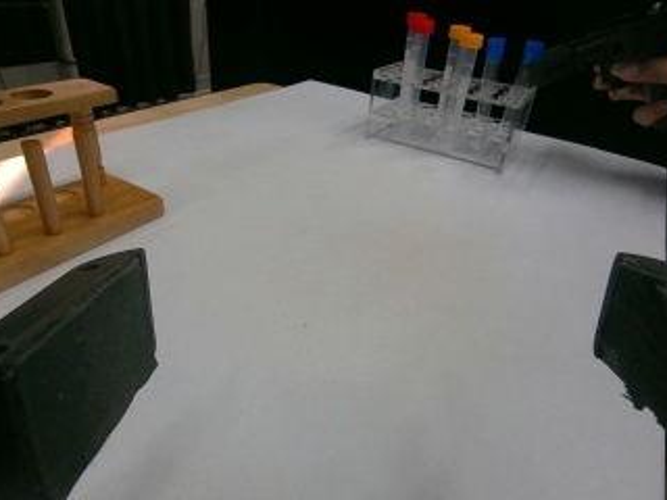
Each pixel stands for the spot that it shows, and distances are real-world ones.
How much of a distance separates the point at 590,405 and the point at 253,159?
0.34 metres

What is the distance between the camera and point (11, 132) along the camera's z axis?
193.3 centimetres

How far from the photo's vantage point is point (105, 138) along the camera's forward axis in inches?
17.69

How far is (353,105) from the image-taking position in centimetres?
62.0

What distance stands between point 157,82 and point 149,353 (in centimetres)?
269.6

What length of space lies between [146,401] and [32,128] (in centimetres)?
229.1

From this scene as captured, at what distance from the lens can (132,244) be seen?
29.7 cm

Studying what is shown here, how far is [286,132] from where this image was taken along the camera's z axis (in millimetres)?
507

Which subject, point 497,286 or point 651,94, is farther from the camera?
point 651,94

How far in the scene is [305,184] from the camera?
1.303ft

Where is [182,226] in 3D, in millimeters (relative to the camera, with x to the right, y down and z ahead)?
(-108, -17, 323)

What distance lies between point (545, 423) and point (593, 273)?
0.499 ft

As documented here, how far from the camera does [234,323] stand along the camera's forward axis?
0.801ft

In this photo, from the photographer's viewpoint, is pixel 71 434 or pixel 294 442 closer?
pixel 71 434

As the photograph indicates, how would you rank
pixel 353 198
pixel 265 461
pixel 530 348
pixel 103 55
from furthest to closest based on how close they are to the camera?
pixel 103 55 > pixel 353 198 > pixel 530 348 > pixel 265 461

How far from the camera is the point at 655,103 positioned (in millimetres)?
422

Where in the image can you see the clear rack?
(442, 130)

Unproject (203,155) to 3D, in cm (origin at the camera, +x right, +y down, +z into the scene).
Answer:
(-12.5, -9.1, 43.5)
